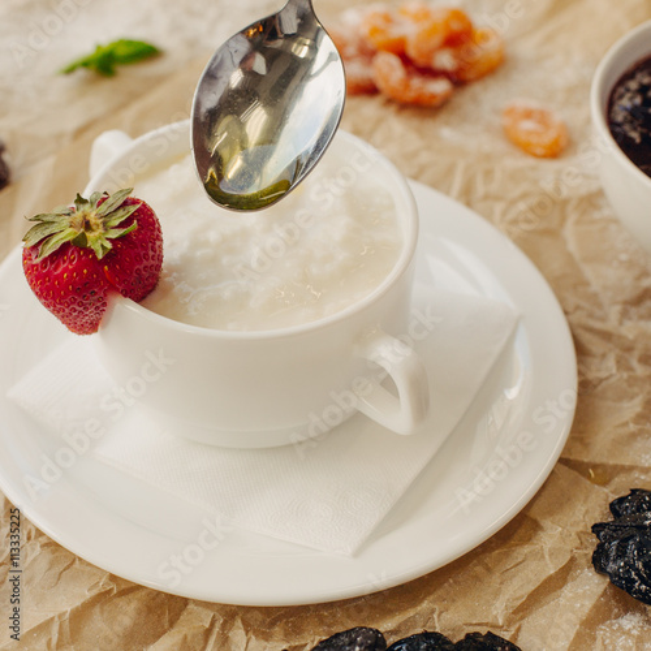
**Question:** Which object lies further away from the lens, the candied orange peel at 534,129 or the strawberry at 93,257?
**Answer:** The candied orange peel

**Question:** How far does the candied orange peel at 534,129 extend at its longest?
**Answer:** 3.1 cm

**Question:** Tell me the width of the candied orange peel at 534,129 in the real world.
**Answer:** 2.1 cm

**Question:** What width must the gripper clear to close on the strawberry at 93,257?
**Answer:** 4.0 cm

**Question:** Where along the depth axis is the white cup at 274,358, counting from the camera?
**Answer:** 34.4 cm

